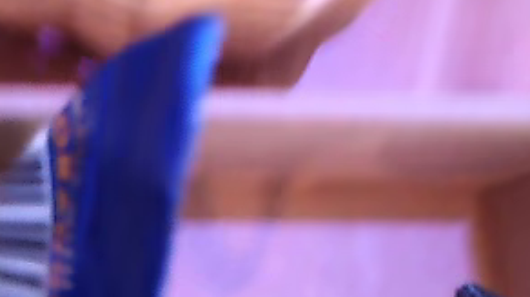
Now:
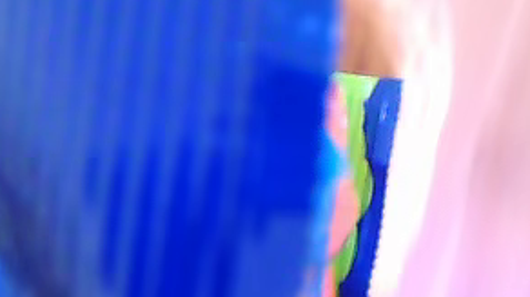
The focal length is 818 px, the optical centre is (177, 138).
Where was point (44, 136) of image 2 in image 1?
moved
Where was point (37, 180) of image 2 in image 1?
moved
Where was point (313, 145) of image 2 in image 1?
moved
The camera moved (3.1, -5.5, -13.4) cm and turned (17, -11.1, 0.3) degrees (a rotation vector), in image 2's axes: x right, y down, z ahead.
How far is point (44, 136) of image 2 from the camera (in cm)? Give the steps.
In image 1: it moved, so can't triangulate
Depth by eye ≈ 6.2 cm
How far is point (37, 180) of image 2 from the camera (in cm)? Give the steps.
In image 1: it moved, so can't triangulate
Depth by eye ≈ 6.2 cm
